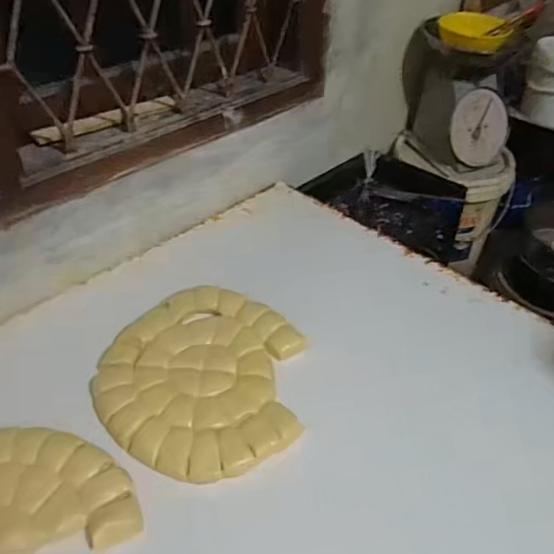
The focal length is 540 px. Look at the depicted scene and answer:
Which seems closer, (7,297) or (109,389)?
(109,389)

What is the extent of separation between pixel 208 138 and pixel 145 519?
66.3 cm

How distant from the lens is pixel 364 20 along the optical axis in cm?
115.8

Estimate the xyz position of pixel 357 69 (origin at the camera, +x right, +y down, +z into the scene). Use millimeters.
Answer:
(181, -467, 1221)

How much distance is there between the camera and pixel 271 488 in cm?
63.9

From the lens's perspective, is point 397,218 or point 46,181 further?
point 397,218

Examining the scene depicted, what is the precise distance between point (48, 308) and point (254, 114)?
20.56 inches

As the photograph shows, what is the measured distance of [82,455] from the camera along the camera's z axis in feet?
2.145

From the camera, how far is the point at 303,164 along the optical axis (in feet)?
3.960

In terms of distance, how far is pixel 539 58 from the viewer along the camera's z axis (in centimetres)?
138.7

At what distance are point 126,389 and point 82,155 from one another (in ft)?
1.208

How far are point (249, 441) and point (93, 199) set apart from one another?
1.534ft

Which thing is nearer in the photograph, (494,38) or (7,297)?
(7,297)

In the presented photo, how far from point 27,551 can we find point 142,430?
0.172 m

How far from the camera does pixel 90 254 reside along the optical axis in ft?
2.969

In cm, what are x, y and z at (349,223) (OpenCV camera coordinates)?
(14.1, -10.4, 106.0)

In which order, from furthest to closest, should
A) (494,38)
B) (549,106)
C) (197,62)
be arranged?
(549,106)
(494,38)
(197,62)

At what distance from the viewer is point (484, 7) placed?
1.376 m

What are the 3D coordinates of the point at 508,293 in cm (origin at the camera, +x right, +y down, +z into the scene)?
(63.2, 4.5, 148.0)

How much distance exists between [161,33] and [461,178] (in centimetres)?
79.2

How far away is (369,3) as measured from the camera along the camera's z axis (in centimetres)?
114.1

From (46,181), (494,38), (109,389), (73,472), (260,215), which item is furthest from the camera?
(494,38)

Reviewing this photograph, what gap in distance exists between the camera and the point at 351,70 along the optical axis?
3.959 ft
